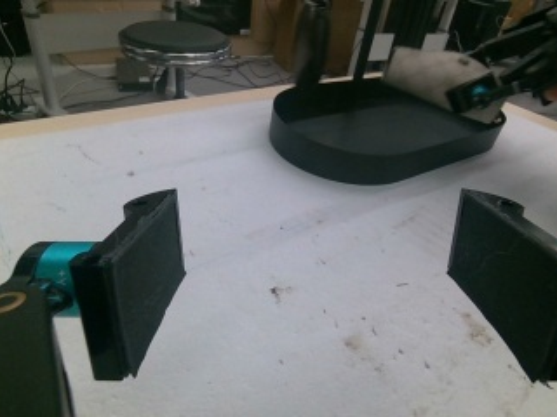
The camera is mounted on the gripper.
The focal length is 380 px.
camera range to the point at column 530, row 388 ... 19 cm
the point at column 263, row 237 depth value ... 26 cm
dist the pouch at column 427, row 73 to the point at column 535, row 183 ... 15 cm
